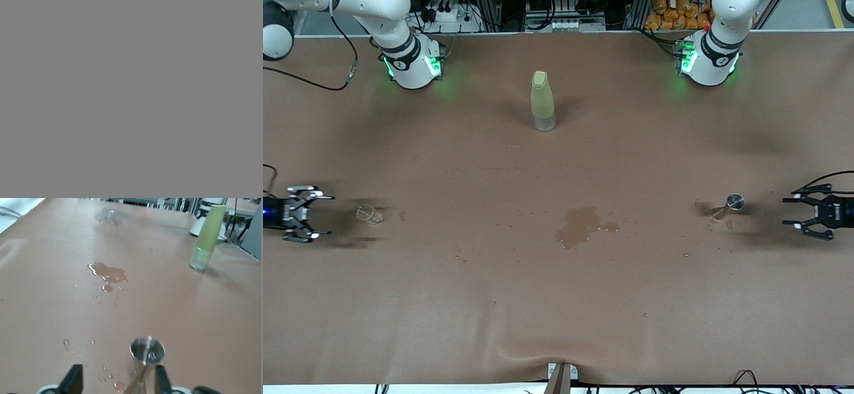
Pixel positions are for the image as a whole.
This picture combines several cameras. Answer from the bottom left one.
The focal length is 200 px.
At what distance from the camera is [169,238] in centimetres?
110.7

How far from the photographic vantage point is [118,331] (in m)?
0.460

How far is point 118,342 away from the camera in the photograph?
0.434 meters

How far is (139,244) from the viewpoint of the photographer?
0.960 m

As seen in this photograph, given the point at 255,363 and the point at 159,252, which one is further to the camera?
the point at 159,252

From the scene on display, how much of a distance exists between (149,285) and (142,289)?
4.3 centimetres

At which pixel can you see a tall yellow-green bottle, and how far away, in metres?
[205,237], 0.750 metres

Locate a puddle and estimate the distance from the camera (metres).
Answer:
[108, 274], 0.679 metres

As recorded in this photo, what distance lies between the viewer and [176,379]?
1.233 feet

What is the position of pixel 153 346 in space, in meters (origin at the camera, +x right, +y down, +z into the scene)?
(0.030, 0.066, 0.263)

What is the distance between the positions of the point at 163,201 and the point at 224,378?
7.412 feet

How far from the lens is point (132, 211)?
1533mm

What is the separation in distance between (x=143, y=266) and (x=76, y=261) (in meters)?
0.247

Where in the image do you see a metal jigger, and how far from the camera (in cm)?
[146,357], 25.1 cm

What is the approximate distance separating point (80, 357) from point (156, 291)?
32.9 centimetres

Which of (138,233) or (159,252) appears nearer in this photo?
(159,252)

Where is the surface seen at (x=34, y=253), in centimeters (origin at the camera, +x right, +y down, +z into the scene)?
(-34.2, -15.1, 72.7)

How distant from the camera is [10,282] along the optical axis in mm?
558

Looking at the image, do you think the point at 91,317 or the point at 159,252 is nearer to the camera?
the point at 91,317

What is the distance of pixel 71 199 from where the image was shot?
1572mm
